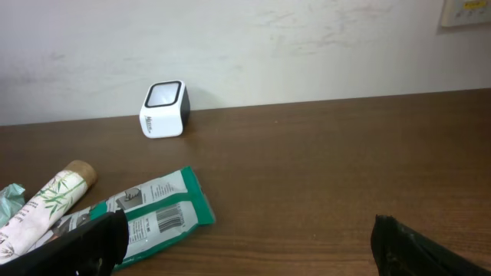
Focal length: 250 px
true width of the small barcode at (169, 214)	0.031 m
